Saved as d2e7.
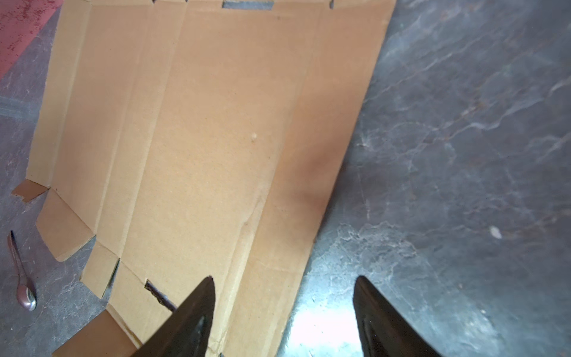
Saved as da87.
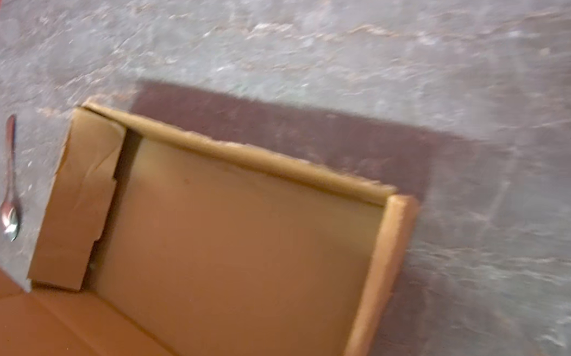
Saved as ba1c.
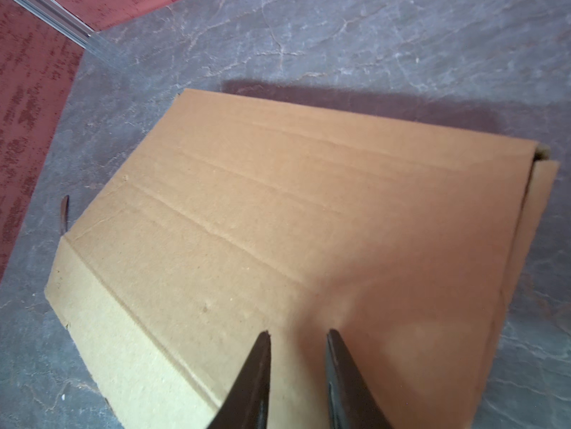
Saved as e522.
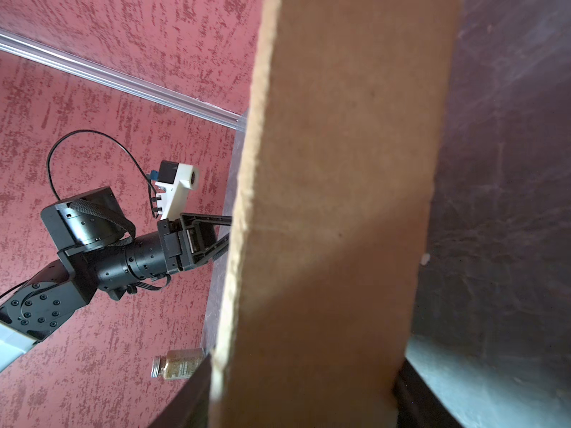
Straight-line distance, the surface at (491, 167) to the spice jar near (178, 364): seventy-two centimetres.
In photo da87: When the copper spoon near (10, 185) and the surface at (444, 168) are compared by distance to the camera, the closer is the surface at (444, 168).
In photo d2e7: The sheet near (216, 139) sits eighteen centimetres from the camera.
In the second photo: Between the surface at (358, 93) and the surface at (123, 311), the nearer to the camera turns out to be the surface at (358, 93).
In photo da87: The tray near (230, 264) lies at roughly twenty-seven centimetres from the camera.
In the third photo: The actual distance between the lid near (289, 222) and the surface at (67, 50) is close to seventy-six centimetres.
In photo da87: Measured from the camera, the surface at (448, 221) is twenty-three centimetres away.
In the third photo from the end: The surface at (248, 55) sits thirty-one centimetres from the camera.
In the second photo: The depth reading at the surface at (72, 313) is twenty-eight centimetres.
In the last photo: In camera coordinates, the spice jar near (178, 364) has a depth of sixty-one centimetres.
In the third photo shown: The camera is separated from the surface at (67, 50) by fifty-seven centimetres.
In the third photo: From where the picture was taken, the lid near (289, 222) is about thirteen centimetres away.
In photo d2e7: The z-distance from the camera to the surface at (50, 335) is twenty-nine centimetres.
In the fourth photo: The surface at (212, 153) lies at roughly seventy-nine centimetres from the camera.
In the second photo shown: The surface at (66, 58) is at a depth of forty-two centimetres.
